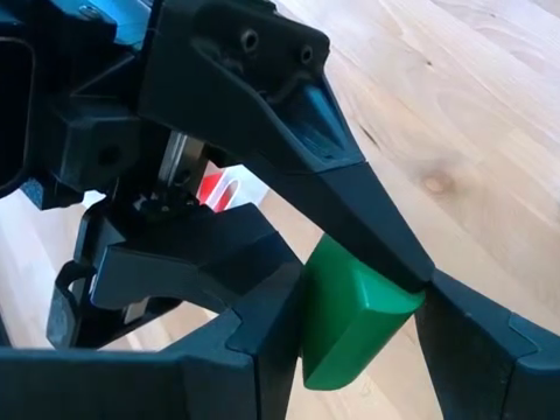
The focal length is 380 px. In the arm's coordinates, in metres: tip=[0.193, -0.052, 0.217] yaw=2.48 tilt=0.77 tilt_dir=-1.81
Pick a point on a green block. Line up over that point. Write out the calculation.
Green block: pixel (345, 315)
Where the gripper would land: (359, 279)
Offset right in the image: about 0.001 m
Offset up in the image: about -0.012 m
Image right, in the arm's axes = (cos(yaw), sin(yaw)) = (cos(2.48), sin(2.48)) = (-0.789, 0.614)
Image up, in the arm's axes = (-sin(yaw), cos(yaw)) = (-0.614, -0.789)
Move = offset right * image right + offset up * image up = 0.001 * (-0.789, 0.614) + (-0.012) * (-0.614, -0.789) = (0.007, 0.010) m
Goal = tip + move = (0.193, -0.052) + (0.007, 0.010) = (0.200, -0.042) m
Distance to move = sqrt(0.007^2 + 0.010^2) = 0.012 m
Lined up to begin with (within 0.02 m)? 0.012 < 0.02, so yes
